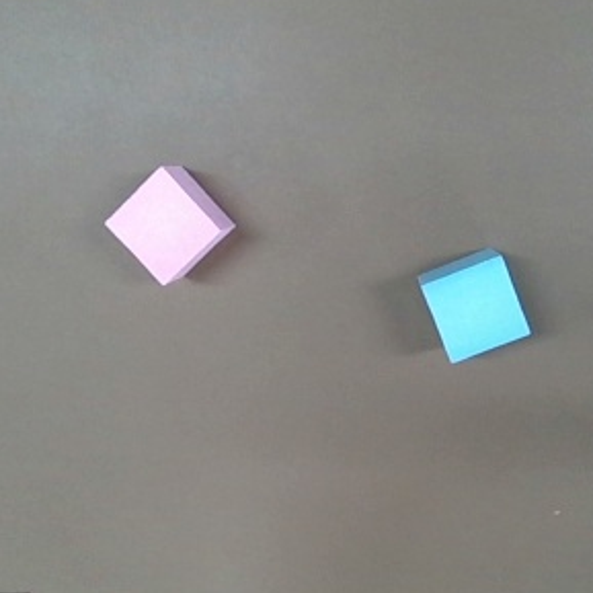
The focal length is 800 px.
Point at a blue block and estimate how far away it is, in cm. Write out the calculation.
Location: (468, 294)
Edge pixels: (457, 261), (491, 349)
Apparent span = √((491 - 457)² + (349 - 261)²) = 94 px
Actual span ≈ 6.7 cm
Depth = focal length · actual span / apparent span = 800 · 6.7 / 94 = 57.0 cm
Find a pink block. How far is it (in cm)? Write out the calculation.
Location: (169, 222)
Edge pixels: (138, 189), (201, 257)
Apparent span = √((201 - 138)² + (257 - 189)²) = 93 px
Actual span ≈ 6.4 cm
Depth = focal length · actual span / apparent span = 800 · 6.4 / 93 = 55.1 cm
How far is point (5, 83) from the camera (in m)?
0.61
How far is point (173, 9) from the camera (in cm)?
58.9
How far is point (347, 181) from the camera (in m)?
0.61
